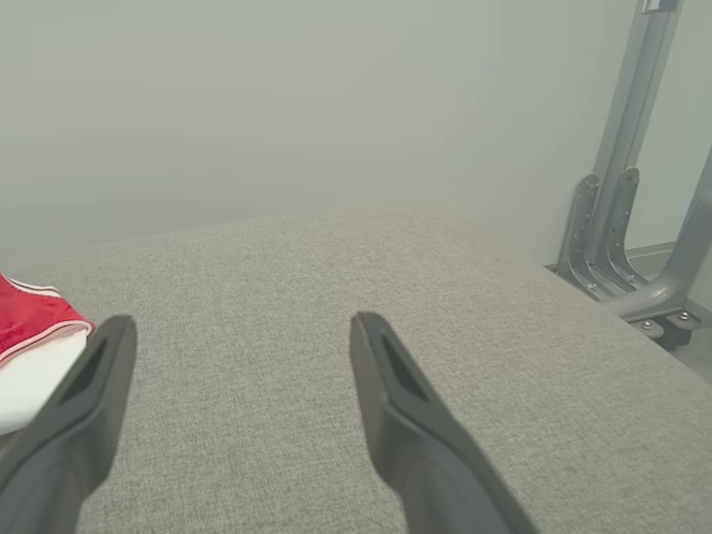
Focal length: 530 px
Operator: What's the spatial distance between the spot at pixel (x=40, y=149) and the pale wall at (x=247, y=16) (metres)?
Robot: 0.303
Operator: Range to the pale wall at (x=247, y=16) (metres)?
Robot: 0.627
Operator: Straight-line distance, the spot at pixel (x=59, y=2) to the spot at pixel (x=369, y=224) (metres)?
Robot: 0.434
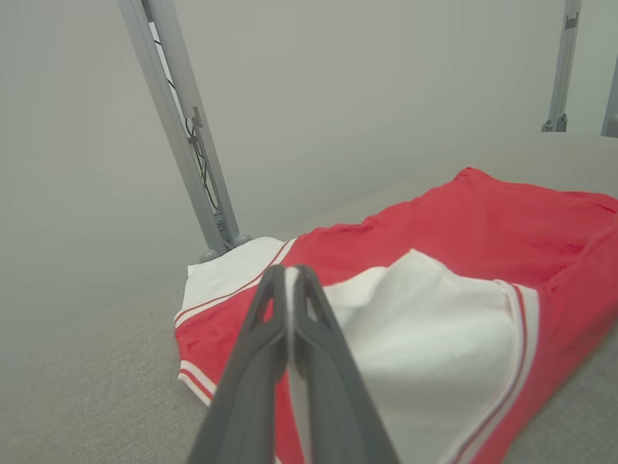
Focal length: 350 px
Operator: What's the spatial distance between the spot at pixel (x=59, y=233) and the spot at pixel (x=578, y=130) (metres)?
Robot: 1.343
Operator: Range to the spot at pixel (x=9, y=429) (metres)?
Robot: 0.245
Operator: Straight-line distance, the spot at pixel (x=9, y=429) to the spot at pixel (x=34, y=211) (metres)?
Robot: 0.393
